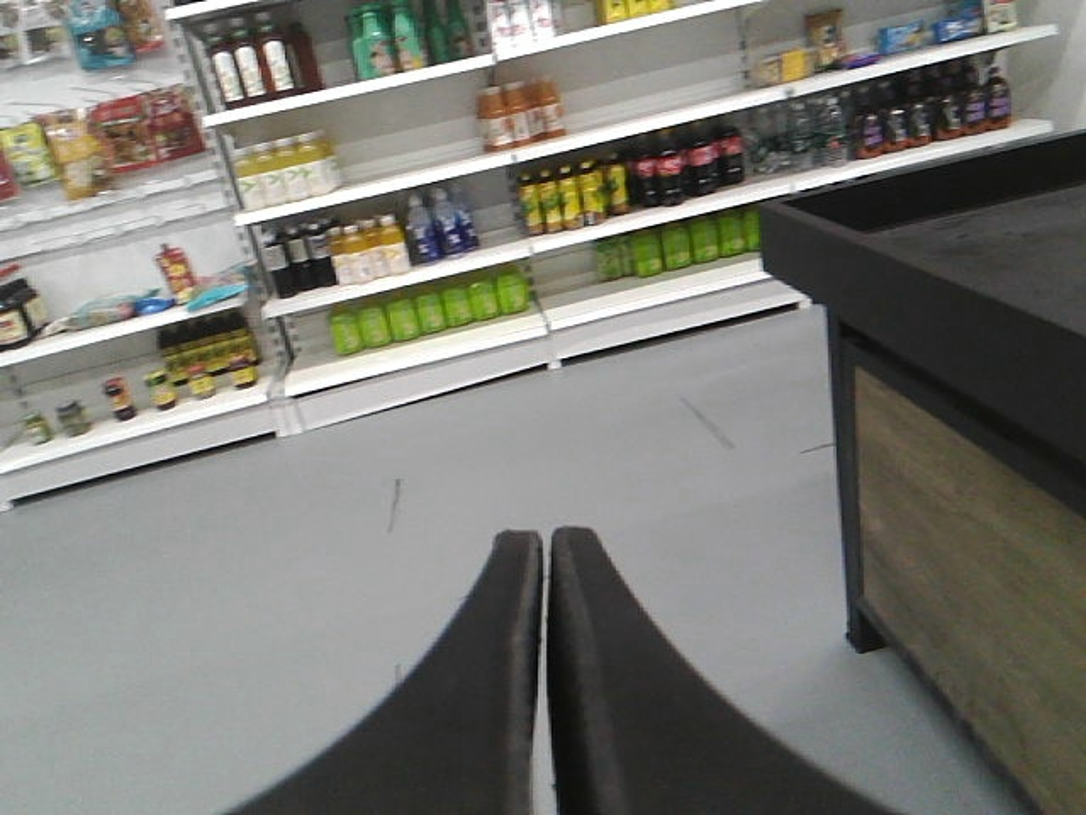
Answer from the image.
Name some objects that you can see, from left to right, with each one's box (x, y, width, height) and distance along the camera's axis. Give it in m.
- white store shelf: [0, 295, 246, 73], 2.636 m
- white store shelf: [204, 54, 290, 73], 2.552 m
- white store shelf: [261, 229, 268, 90], 2.813 m
- white store shelf: [283, 309, 263, 88], 2.874 m
- green bottle: [353, 3, 44, 77], 2.527 m
- green bottle: [356, 301, 36, 47], 2.892 m
- green bottle: [392, 0, 36, 71], 2.553 m
- green bottle: [414, 290, 32, 44], 2.910 m
- green bottle: [423, 0, 28, 65], 2.695 m
- green bottle: [441, 285, 34, 43], 2.920 m
- green bottle: [446, 0, 27, 59], 2.761 m
- orange bottle: [477, 87, 35, 64], 2.727 m
- orange bottle: [502, 82, 31, 66], 2.732 m
- green bottle: [630, 229, 33, 48], 2.982 m
- green bottle: [662, 222, 30, 48], 2.982 m
- green bottle: [689, 216, 30, 49], 3.008 m
- green bottle: [716, 211, 31, 47], 2.979 m
- black checkout counter: [762, 134, 324, 681], 0.773 m

